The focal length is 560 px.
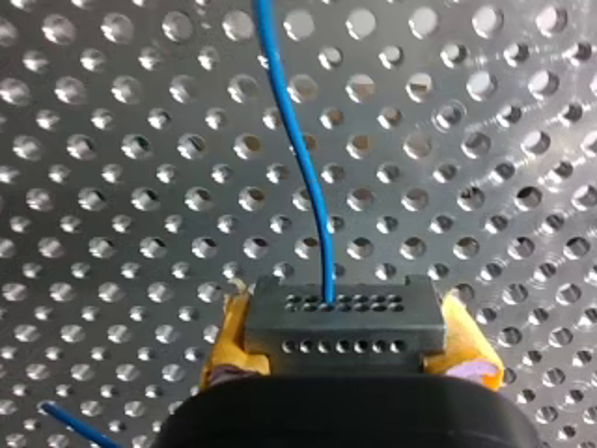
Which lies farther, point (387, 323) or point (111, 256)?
point (111, 256)

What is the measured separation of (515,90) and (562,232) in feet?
0.19

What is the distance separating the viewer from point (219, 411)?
0.08 metres

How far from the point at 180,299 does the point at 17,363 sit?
8.2cm

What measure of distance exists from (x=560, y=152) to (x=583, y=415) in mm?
120

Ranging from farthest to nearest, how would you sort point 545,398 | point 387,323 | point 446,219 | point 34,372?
point 34,372
point 545,398
point 446,219
point 387,323

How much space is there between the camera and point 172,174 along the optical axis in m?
0.21

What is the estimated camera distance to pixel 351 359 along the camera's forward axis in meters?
0.12

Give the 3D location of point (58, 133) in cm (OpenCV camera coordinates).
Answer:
(-8.5, -3.2, 20.9)

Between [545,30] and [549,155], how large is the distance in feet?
0.14

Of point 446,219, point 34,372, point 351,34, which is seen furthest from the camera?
point 34,372

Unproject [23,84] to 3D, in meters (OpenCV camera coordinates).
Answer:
(-0.095, -0.048, 0.203)

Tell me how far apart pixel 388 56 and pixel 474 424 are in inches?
5.62

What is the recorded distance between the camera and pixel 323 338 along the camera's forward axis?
0.375 ft

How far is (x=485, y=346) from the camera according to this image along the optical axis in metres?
0.11

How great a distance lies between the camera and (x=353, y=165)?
0.20m

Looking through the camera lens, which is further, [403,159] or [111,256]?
[111,256]

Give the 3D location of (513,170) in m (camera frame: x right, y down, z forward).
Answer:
(0.077, -0.019, 0.196)

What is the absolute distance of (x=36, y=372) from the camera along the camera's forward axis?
0.26 meters

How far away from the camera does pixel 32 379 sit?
0.26 m

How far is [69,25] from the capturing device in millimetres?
194

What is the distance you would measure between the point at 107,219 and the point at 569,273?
17.8 centimetres

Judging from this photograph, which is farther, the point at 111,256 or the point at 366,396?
the point at 111,256
